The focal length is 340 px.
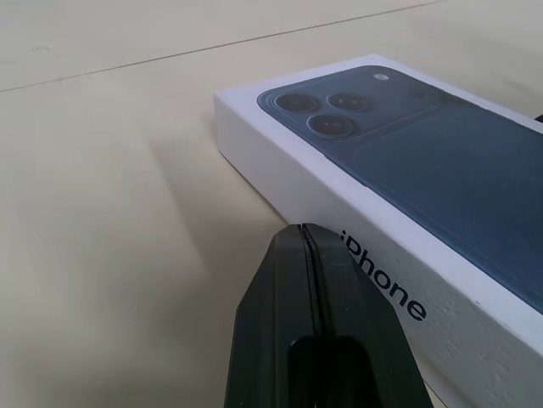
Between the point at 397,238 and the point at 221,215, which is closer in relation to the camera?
the point at 397,238

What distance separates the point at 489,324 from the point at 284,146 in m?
0.067

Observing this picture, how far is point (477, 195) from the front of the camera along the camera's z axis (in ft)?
0.288

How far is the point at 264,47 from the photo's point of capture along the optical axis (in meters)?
0.195

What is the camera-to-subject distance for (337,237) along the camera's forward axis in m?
0.089

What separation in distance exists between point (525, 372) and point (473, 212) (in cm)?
3.6

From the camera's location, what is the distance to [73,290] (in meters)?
0.090

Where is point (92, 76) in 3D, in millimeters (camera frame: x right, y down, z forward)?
(-87, -62, 157)

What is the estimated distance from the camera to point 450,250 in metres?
0.074

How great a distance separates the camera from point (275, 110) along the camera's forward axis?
11.4 centimetres

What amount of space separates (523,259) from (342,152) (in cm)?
5.2

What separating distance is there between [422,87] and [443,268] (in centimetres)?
9.2

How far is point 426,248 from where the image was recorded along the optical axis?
0.245ft

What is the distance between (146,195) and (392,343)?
0.293 feet

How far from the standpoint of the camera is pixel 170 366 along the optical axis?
7.9 centimetres

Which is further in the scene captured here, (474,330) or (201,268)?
(201,268)

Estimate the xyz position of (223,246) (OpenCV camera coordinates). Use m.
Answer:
(-0.016, 0.013, 0.106)

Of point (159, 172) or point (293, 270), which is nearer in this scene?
point (293, 270)

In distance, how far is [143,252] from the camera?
10.0 centimetres

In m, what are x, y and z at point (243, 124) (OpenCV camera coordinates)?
(-0.010, -0.028, 0.112)

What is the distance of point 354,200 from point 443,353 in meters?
0.042
